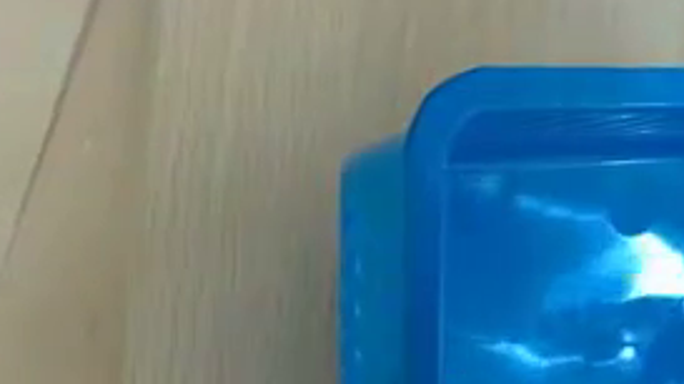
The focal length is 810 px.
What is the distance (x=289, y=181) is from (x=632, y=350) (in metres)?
0.089

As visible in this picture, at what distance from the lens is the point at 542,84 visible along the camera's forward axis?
0.091 metres

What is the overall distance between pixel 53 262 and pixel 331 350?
7.3 centimetres

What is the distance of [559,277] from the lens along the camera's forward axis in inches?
7.10

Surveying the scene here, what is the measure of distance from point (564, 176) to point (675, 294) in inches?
1.59

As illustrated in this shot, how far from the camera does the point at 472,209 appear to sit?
0.174 metres

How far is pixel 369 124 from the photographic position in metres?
0.178

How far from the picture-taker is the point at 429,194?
0.085 m

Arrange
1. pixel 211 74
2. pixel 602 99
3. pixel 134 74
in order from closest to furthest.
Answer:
1. pixel 602 99
2. pixel 211 74
3. pixel 134 74

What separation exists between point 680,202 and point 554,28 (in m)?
0.049

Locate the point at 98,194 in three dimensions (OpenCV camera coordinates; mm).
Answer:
(-60, 1, 201)

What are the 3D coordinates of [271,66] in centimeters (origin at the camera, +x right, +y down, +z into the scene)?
(-1.4, -2.5, 17.0)

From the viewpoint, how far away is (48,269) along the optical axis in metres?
0.197

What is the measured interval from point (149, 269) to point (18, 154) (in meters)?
0.054

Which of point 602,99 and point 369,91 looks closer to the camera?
point 602,99

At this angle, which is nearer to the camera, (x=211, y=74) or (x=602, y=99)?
(x=602, y=99)

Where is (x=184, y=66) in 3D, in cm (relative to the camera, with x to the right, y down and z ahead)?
(-3.1, -2.4, 16.4)

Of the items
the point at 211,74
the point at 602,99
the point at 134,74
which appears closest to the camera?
the point at 602,99

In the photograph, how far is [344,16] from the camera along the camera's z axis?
17.5 cm

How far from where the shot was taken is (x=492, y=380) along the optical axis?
17.7 cm

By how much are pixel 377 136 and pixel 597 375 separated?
0.075 meters

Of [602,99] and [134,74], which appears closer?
[602,99]

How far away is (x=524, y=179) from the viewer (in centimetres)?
17.7
